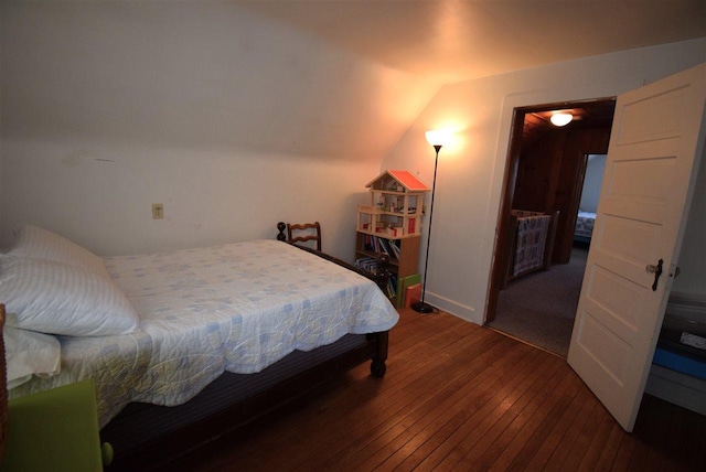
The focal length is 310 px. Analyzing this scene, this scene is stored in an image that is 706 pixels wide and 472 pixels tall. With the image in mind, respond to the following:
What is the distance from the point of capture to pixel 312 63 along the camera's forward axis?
2309 mm

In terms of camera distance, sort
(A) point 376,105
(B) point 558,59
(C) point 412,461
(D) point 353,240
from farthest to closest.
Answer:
(D) point 353,240 → (A) point 376,105 → (B) point 558,59 → (C) point 412,461

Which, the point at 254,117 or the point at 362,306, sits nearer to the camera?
the point at 362,306

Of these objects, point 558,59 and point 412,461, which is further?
point 558,59

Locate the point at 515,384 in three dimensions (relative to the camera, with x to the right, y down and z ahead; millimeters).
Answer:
(1147, 1046, 2154)

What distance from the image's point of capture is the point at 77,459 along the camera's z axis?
0.55 m

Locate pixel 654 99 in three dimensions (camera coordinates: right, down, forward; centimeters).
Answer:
(174, -79, 177)

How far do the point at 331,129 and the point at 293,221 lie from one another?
103 cm

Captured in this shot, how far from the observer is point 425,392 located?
6.66ft

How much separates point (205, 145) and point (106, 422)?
210cm

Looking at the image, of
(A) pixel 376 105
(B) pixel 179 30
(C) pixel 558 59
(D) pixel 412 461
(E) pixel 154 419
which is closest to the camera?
(E) pixel 154 419

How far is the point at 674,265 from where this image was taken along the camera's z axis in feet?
5.17

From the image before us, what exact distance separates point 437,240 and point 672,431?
2104 millimetres

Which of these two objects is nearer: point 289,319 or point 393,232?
point 289,319

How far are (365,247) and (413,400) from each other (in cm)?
200

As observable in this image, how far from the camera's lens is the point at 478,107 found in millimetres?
2852

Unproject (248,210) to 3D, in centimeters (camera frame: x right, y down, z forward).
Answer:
(-101, -25, 297)

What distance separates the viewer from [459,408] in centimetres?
190

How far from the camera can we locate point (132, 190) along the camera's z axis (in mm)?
2348

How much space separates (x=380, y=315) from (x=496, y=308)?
6.60ft

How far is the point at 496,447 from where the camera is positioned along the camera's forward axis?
1.64m

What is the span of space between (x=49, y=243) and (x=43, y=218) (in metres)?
0.72

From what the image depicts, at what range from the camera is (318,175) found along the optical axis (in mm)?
3420
